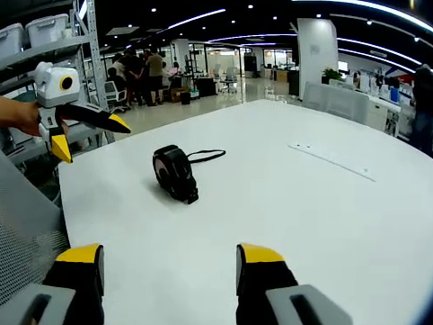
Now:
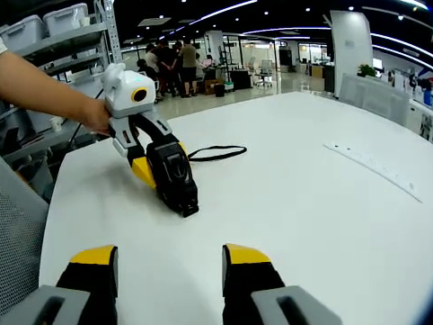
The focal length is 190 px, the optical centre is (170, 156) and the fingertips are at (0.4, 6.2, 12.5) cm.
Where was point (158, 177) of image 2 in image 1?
[167, 175]
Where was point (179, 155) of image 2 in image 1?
[183, 157]
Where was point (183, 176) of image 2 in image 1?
[187, 174]
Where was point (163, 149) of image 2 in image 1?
[171, 153]
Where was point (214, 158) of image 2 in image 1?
[200, 161]
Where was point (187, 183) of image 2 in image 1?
[188, 179]
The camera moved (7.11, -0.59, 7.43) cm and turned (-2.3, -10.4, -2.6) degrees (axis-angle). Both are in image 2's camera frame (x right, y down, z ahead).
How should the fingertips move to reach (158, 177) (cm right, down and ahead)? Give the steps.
In image 1: (167, 175)
Lens distortion: small
Corrected for the turn = (167, 175) rotated by (2.3, 10.4, 2.6) degrees = (201, 168)
Disparity in x = 201 − 158 = 43 px
Pixels from centre = 201 − 170 = 31 px
Depth = (focal length × move right − pixels from centre × move ahead) / disparity = (190 × 7.11 − 31 × 7.43) / 43 = (1350.9 − 230.33) / 43 = 1120.57 / 43 = 26.1 cm
Right of the camera = (x − centre x) × depth / focal length = (158 − 170) × 26.1 / 190 = -1.6 cm
Down from the camera = (y − centre y) × depth / focal length = (177 − 156) × 26.1 / 190 = 2.9 cm
Offset = (right, down, depth) − fingertips = (-1.6, 2.9, 26.1) − (0.4, 6.2, 12.5) = (-2.0, -3.3, 13.6) cm
Between the fingers? no
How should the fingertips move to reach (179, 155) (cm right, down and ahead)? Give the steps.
In image 1: (183, 157)
Lens distortion: small
Corrected for the turn = (183, 157) rotated by (2.3, 10.4, 2.6) degrees = (219, 151)
Disparity in x = 219 − 179 = 40 px
Pixels from centre = 219 − 170 = 49 px
Depth = (focal length × move right − pixels from centre × move ahead) / disparity = (190 × 7.11 − 49 × 7.43) / 40 = (1350.9 − 364.07) / 40 = 986.83 / 40 = 24.7 cm
Right of the camera = (x − centre x) × depth / focal length = (179 − 170) × 24.7 / 190 = 1.2 cm
Down from the camera = (y − centre y) × depth / focal length = (155 − 156) × 24.7 / 190 = -0.1 cm
Offset = (right, down, depth) − fingertips = (1.2, -0.1, 24.7) − (0.4, 6.2, 12.5) = (0.8, -6.3, 12.2) cm
Between the fingers? no
